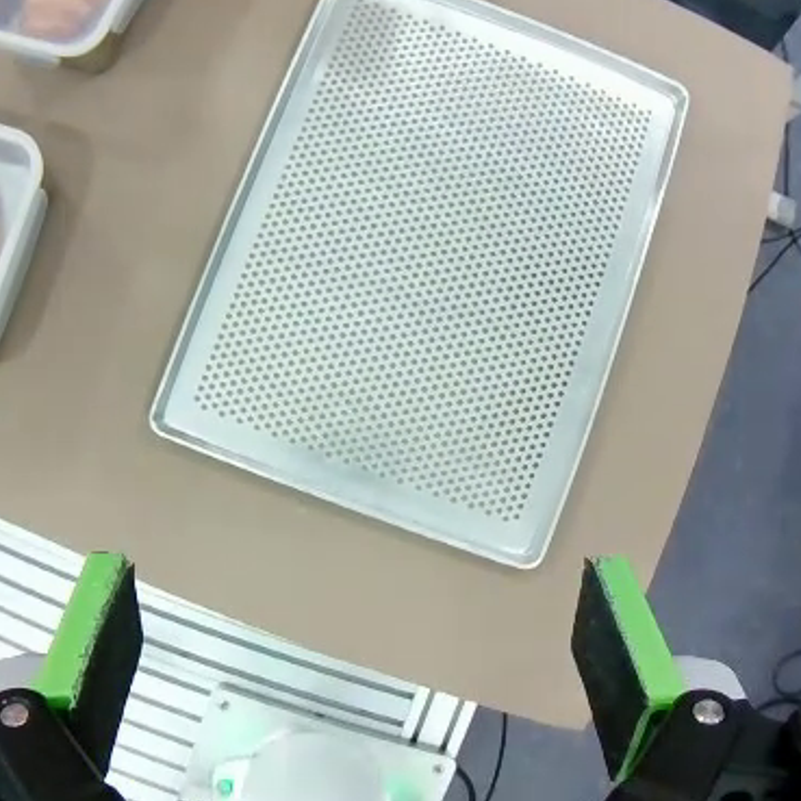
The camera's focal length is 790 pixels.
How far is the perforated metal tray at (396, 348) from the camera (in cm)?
60.1
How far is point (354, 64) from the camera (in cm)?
59.1
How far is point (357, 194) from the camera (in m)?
0.58
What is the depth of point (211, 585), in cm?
55.9
